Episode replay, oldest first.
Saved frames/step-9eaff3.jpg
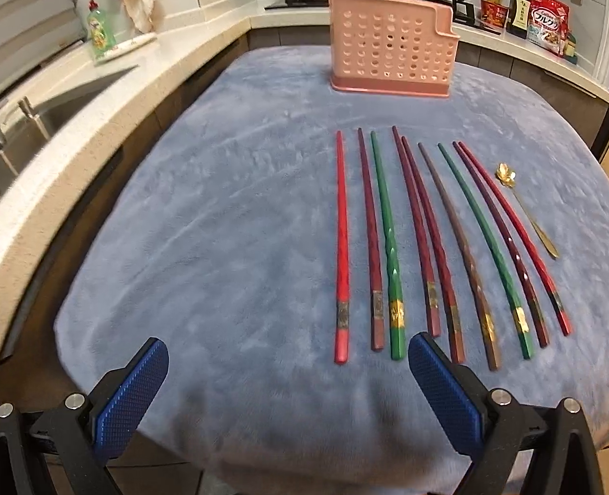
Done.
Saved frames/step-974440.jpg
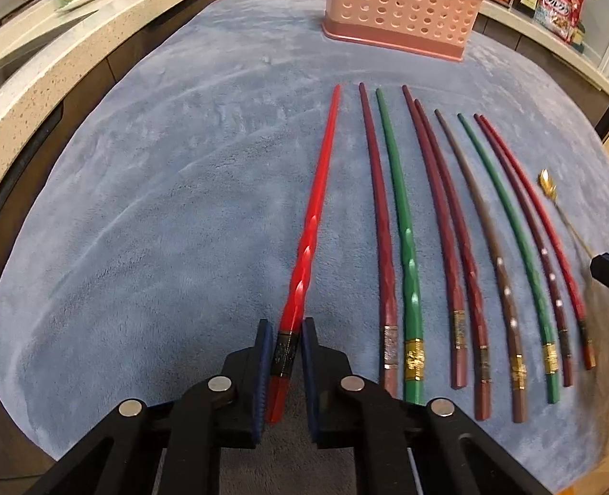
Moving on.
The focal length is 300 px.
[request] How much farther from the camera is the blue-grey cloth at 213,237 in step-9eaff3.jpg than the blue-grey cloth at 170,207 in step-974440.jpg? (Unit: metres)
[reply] 0.072m
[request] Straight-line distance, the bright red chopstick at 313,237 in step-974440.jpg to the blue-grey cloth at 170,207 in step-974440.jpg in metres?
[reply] about 0.083m
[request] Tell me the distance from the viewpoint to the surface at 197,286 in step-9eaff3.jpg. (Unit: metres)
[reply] about 0.203m
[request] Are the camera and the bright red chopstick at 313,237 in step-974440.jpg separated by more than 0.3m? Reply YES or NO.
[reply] NO
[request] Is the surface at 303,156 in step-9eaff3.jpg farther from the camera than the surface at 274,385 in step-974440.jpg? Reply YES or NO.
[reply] YES
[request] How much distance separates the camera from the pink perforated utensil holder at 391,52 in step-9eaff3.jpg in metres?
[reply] about 0.323m
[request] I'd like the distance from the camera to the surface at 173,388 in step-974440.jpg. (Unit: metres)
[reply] about 0.113m
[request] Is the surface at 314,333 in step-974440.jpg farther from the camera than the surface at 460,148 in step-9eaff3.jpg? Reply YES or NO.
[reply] NO
